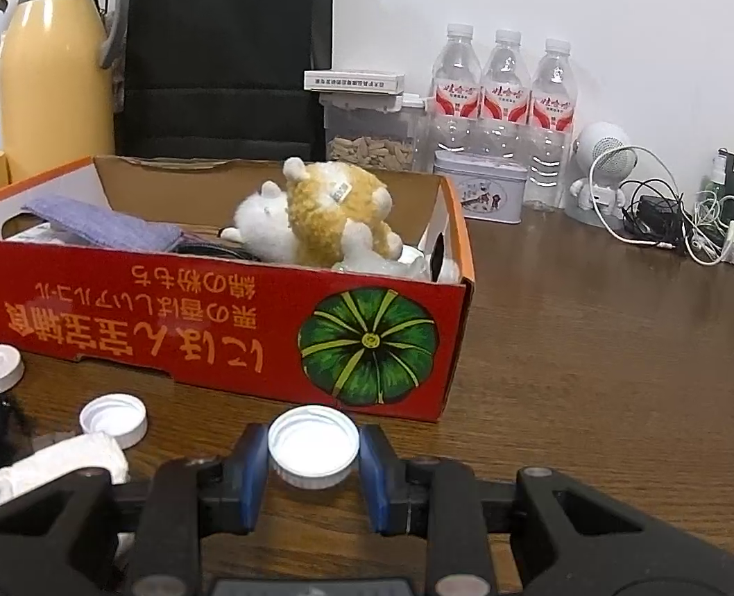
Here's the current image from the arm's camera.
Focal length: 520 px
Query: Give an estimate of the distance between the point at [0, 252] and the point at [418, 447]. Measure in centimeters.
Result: roughly 22.7 cm
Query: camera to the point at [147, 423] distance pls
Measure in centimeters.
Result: roughly 20.9 cm
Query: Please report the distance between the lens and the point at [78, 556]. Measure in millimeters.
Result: roughly 60 mm
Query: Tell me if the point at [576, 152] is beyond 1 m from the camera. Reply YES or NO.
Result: NO
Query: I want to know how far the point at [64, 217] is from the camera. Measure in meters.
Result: roughly 0.278 m
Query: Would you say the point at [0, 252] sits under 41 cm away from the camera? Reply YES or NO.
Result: YES
